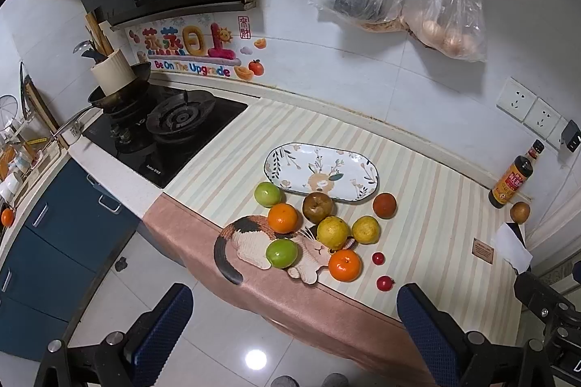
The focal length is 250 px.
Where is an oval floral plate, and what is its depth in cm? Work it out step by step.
Location: (297, 168)
Opposite edges: (264, 162), (378, 180)
Span in pixels = sqrt((378 - 264)^2 + (180 - 162)^2) = 115 px
Actual span: about 28.3 cm
Depth = focal length * actual span / span in pixels = 250 * 28.3 / 115 = 61.5 cm
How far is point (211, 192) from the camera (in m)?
0.598
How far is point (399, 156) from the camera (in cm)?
65.7
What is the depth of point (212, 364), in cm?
102.7
